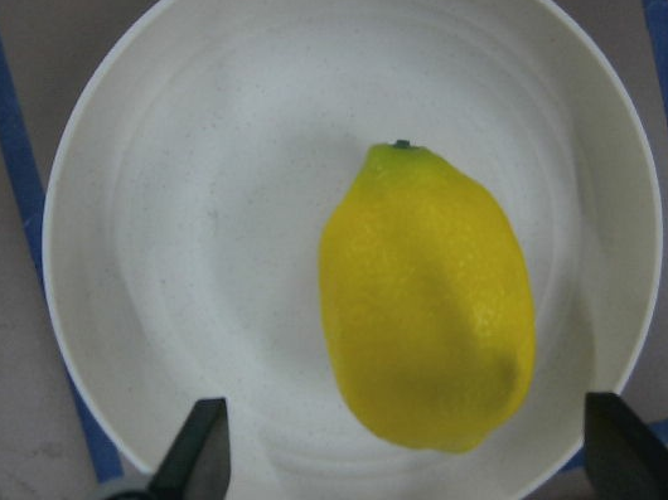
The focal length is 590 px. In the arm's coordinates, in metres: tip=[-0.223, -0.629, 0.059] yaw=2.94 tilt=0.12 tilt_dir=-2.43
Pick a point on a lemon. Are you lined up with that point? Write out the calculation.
Lemon: at (427, 304)
Where the gripper would land: (402, 408)
Error right in the picture ≈ 0.006 m
Error up in the picture ≈ 0.031 m
Picture right, in the arm's axes = (cos(yaw), sin(yaw)) = (cos(2.94), sin(2.94)) = (-0.980, 0.200)
Picture up, in the arm's axes = (-sin(yaw), cos(yaw)) = (-0.200, -0.980)
Move = error right × picture right + error up × picture up = 0.006 × (-0.980, 0.200) + 0.031 × (-0.200, -0.980) = (-0.012, -0.029) m
New position = tip + move = (-0.223, -0.629) + (-0.012, -0.029) = (-0.235, -0.658) m
Distance to move = √((-0.012)² + (-0.029)²) = 0.031 m
Lined up (within 0.02 m)? 0.031 ≥ 0.02, so no
